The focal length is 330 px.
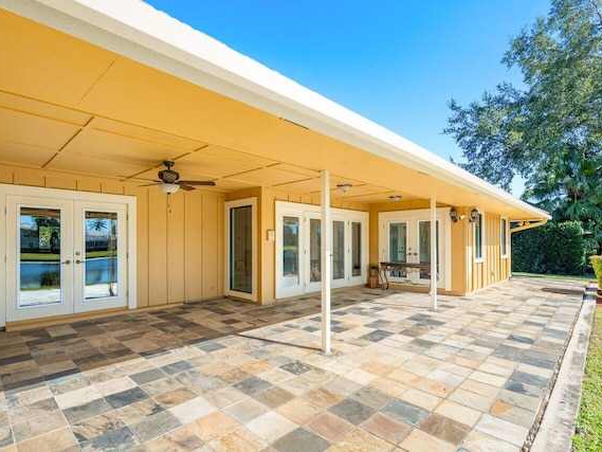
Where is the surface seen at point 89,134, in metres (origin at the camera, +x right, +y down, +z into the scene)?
(-2.15, -0.92, 3.29)

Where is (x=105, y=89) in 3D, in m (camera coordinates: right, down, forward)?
(-1.21, -0.84, 2.01)

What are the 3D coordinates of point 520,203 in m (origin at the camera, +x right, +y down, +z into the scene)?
(5.26, -0.53, 8.05)

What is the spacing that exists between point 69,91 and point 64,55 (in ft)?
1.79

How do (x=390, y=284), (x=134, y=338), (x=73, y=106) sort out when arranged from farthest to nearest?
(x=390, y=284) > (x=134, y=338) > (x=73, y=106)

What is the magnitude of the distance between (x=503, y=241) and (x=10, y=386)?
12552mm

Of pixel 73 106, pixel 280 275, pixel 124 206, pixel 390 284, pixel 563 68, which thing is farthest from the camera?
pixel 563 68

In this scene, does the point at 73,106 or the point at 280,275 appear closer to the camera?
the point at 73,106

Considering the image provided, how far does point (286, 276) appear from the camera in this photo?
741 cm

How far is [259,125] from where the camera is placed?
2604 mm

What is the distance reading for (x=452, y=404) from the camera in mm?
2786

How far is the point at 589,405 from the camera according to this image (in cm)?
280

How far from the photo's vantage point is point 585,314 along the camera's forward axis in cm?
609

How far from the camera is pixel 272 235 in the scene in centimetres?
700

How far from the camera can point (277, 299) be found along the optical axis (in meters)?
7.08

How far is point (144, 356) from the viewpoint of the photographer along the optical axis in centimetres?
379

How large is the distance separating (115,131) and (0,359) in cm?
291

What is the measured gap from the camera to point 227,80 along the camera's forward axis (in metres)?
1.77

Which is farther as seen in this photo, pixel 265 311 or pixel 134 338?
pixel 265 311

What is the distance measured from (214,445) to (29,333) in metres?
4.06

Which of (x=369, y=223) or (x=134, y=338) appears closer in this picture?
(x=134, y=338)

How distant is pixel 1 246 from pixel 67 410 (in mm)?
3623

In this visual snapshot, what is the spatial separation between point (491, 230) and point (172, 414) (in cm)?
1017
